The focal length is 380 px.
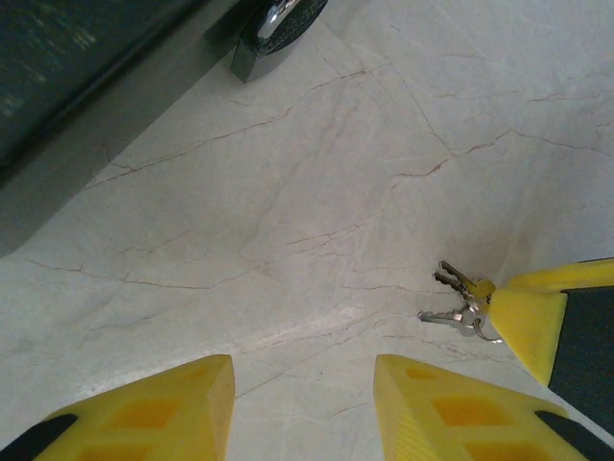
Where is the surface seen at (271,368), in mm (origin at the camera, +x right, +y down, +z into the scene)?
(-13, 58, 160)

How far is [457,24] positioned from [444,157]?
5.7 centimetres

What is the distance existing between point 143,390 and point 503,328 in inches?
5.56

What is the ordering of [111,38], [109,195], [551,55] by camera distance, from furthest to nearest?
[551,55] → [109,195] → [111,38]

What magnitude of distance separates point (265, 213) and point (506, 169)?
122mm

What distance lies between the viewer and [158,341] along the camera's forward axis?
143mm

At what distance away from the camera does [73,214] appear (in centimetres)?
12.7

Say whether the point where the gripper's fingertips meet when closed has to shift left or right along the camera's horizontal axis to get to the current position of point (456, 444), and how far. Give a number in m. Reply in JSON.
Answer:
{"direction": "right", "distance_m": 0.022}

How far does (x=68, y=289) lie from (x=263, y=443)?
0.338 ft

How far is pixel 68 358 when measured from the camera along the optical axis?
134mm

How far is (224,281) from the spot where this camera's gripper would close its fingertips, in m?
0.065

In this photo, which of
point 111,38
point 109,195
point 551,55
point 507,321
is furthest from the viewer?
point 551,55

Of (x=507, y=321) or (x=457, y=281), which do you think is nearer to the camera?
(x=507, y=321)

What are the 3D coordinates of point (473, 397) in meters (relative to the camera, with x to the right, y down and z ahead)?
(0.032, 0.031, 0.070)

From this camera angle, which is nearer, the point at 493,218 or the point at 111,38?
the point at 111,38

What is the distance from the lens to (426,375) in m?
0.077

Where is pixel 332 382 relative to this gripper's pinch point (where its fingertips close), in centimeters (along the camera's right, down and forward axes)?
(1.3, 3.3, 7.8)

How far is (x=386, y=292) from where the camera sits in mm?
172

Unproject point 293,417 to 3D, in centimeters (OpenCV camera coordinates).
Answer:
(-0.4, 8.3, 16.7)

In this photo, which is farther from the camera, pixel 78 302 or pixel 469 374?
pixel 469 374

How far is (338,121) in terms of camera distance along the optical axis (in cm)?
15.2

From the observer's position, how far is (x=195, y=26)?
0.199 feet

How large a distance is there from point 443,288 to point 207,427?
14.2 cm

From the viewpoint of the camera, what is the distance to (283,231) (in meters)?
0.152

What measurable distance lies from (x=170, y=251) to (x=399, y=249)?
0.098m

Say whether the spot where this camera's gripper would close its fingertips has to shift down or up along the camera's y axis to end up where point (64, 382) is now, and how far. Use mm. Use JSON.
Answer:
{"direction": "down", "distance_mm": 19}

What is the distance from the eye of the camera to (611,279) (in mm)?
149
